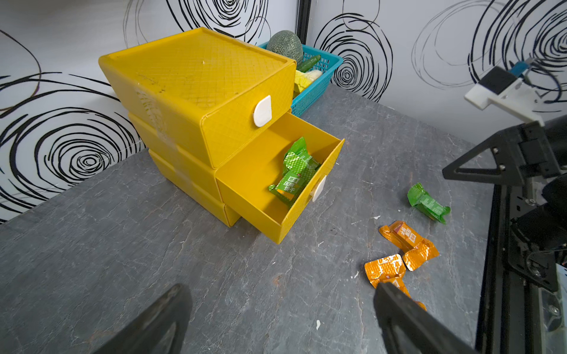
1. Is the green cookie packet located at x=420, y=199 to the right of the yellow drawer located at x=193, y=80 or to the left of it, in the image?
right
2. Which way, closer to the camera or farther from it, must the yellow drawer located at x=193, y=80 be carried to arrive at the green cookie packet?
farther
3. In the image, is the green cookie packet down or up with respect to the yellow drawer located at x=193, y=80?
down
